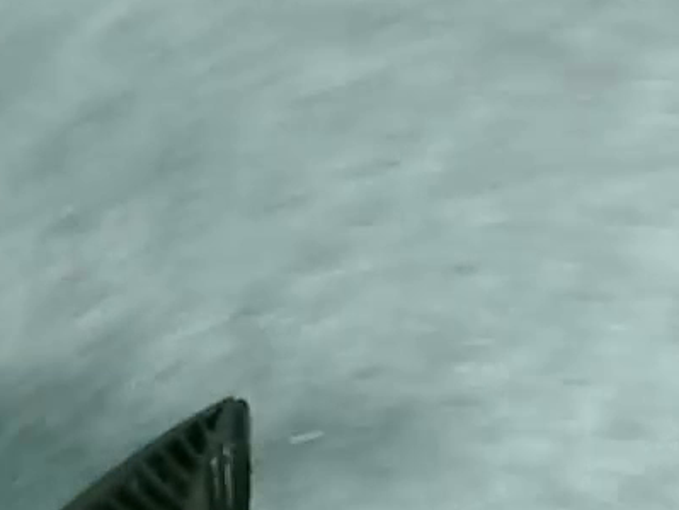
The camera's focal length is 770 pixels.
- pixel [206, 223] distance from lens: 17.4 centimetres
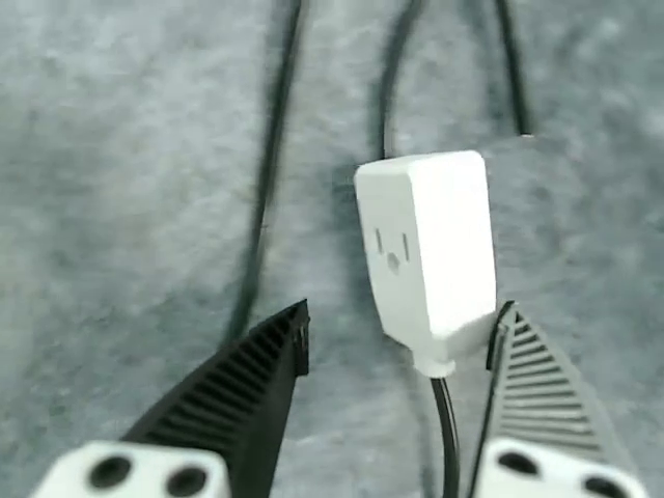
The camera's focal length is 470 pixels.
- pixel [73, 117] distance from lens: 14.8 centimetres
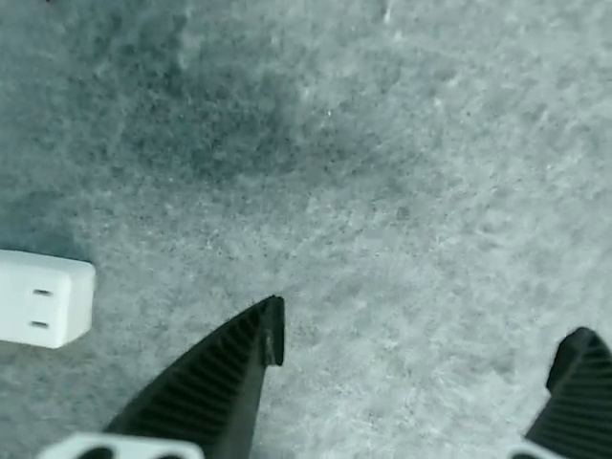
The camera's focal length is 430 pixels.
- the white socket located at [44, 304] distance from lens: 15.2 centimetres
